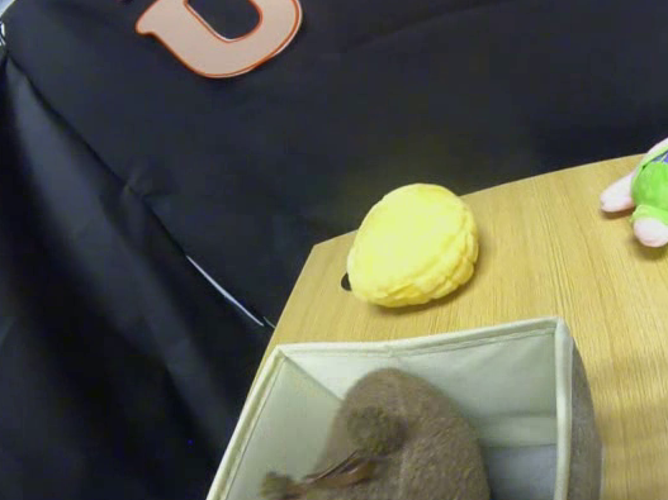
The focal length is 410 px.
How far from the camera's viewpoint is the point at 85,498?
0.543 m

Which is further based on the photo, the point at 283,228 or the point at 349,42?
the point at 283,228

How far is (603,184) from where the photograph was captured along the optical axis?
0.473 metres

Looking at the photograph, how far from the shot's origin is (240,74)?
70.5 centimetres

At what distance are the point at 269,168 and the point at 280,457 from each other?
27.04 inches

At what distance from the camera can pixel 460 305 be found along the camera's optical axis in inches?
17.70

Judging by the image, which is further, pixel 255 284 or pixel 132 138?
pixel 255 284

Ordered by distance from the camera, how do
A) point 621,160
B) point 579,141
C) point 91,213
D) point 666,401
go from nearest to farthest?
point 666,401 → point 621,160 → point 579,141 → point 91,213

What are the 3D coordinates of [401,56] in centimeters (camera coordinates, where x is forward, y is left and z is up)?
(59.8, -8.4, 36.5)

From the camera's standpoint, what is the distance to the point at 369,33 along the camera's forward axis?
23.15 inches

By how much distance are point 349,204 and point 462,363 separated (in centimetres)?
64.9

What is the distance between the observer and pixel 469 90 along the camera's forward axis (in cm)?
59.7

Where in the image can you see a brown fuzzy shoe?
[408,466]

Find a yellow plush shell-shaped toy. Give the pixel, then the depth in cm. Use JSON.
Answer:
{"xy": [412, 242], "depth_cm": 43.2}

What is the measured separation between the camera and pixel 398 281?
0.432 meters

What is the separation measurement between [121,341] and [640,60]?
1.096m

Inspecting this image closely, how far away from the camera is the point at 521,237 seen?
1.583 feet

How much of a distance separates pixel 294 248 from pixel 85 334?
1.669ft

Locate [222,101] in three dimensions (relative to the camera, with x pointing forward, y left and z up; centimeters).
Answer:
(75.4, 22.8, 34.2)

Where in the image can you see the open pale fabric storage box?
(567, 429)
